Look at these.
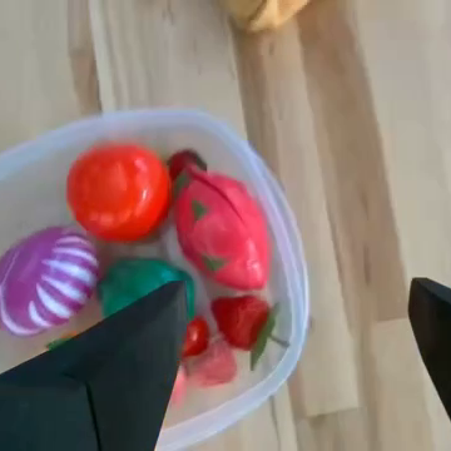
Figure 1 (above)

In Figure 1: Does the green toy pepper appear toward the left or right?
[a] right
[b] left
b
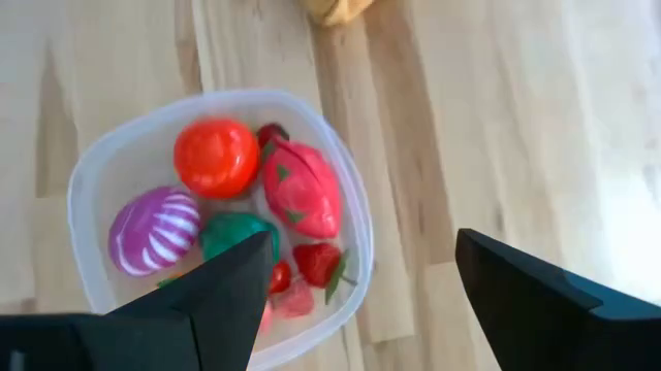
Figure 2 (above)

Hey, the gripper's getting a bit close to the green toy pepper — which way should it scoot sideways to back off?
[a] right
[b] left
a
